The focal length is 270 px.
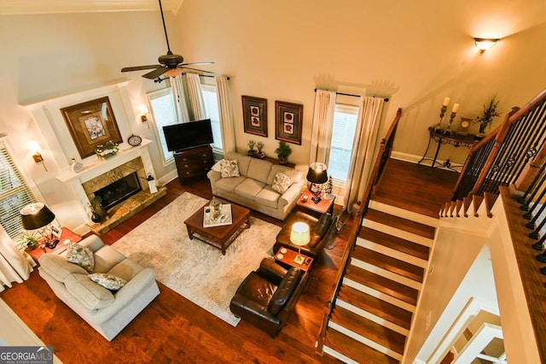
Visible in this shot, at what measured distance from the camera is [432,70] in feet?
14.0

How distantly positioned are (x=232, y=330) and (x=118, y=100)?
4.94 meters

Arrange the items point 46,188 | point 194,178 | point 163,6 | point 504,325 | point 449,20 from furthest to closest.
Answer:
point 194,178, point 163,6, point 46,188, point 449,20, point 504,325

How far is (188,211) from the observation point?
6.26 meters

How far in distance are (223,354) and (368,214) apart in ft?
9.30

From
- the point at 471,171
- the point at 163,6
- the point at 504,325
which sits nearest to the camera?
the point at 504,325

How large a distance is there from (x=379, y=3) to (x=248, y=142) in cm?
393

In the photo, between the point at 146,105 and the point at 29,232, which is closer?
the point at 29,232

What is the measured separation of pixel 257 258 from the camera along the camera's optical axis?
5102 millimetres

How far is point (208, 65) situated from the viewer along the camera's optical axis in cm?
638

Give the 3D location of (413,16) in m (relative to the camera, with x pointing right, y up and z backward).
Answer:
(2.13, 2.51, -4.09)

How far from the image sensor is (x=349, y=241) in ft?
10.5

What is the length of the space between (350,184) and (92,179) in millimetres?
5370

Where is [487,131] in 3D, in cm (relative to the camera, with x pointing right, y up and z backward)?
(335, 79, -421)

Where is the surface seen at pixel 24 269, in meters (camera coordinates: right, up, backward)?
(-4.29, -1.51, -4.65)

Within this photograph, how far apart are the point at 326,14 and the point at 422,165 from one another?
3139 mm

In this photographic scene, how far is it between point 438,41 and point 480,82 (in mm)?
878

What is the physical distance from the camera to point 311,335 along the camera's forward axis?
3963mm

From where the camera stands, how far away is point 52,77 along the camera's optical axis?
455 cm

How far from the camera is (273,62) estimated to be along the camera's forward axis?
557 centimetres

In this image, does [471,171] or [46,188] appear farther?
[46,188]

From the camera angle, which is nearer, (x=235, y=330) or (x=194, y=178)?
(x=235, y=330)

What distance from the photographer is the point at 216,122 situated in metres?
7.32
